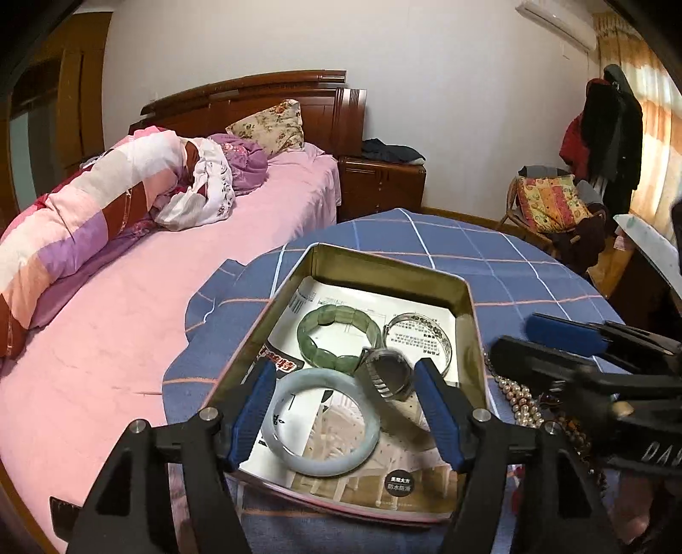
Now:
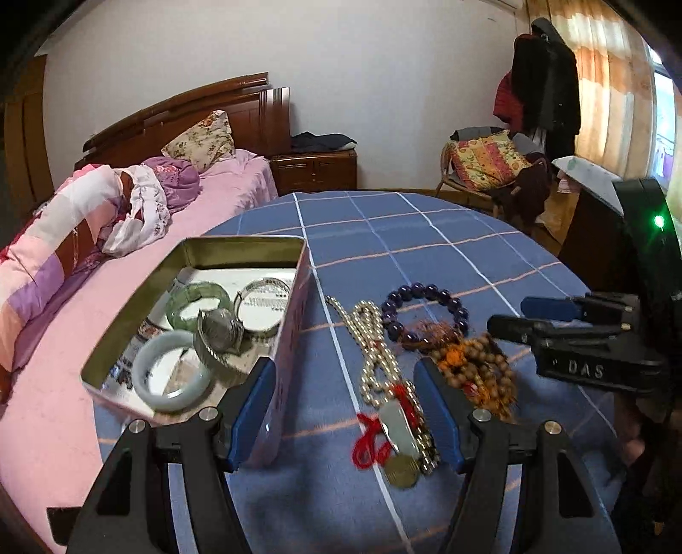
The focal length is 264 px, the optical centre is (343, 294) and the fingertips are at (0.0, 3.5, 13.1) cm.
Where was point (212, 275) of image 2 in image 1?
[340, 294]
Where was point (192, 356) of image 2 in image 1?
[341, 401]
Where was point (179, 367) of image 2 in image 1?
[323, 416]
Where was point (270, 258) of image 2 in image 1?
[415, 290]
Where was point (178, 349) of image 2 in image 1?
[318, 390]
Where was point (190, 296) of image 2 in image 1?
[322, 318]
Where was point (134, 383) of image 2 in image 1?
[270, 437]
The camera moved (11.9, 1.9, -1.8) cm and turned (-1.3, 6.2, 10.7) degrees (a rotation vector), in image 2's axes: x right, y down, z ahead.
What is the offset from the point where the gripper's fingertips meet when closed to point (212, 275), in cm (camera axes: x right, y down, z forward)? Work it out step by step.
In image 1: (340, 294)
Lens distortion: too large to triangulate
Estimated depth: about 27.3 cm
Right of the camera: about -14.9 cm
Down from the camera: about -2.1 cm
From the fingertips = (right, down, depth) - fingertips = (-14.9, -2.1, 27.3) - (0.0, 3.5, 13.1) = (-14.9, -5.6, 14.2) cm
Would the fingertips close on that exact spot? no
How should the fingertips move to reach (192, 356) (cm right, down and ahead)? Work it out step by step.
In image 1: (341, 401)
Lens distortion: too large to triangulate
Estimated depth: about 19.0 cm
Right of the camera: about -12.6 cm
Down from the camera: about 5.2 cm
From the fingertips = (right, down, depth) - fingertips = (-12.6, 5.2, 19.0) - (0.0, 3.5, 13.1) = (-12.6, 1.7, 5.9) cm
Would the fingertips close on that exact spot? no
